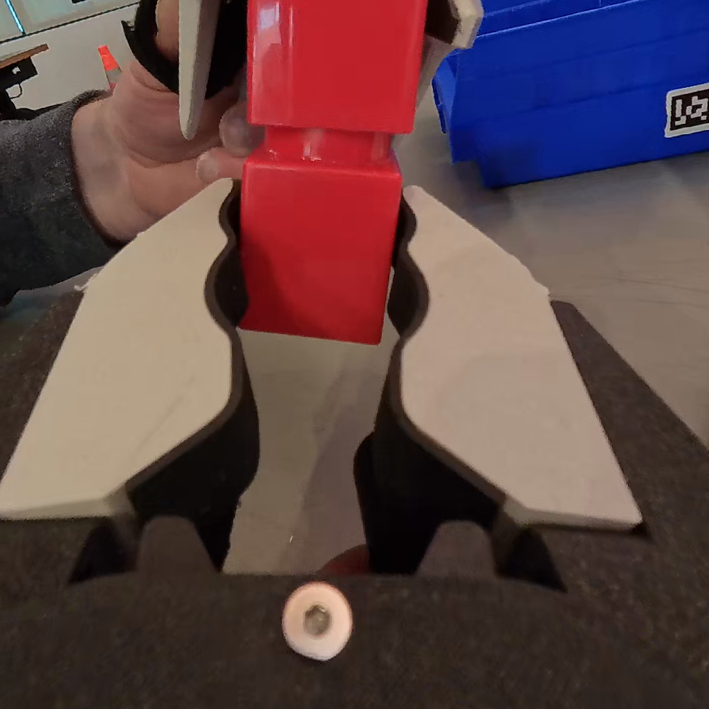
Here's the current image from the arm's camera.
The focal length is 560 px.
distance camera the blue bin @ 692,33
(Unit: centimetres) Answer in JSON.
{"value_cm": 28.8}
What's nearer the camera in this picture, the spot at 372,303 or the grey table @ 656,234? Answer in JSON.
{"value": "spot at 372,303"}
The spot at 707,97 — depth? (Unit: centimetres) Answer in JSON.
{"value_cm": 31.5}
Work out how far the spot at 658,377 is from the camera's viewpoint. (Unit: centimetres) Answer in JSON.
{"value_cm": 22.7}
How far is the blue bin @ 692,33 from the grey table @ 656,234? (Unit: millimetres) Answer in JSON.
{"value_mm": 115}
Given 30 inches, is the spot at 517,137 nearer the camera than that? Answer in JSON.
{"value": true}
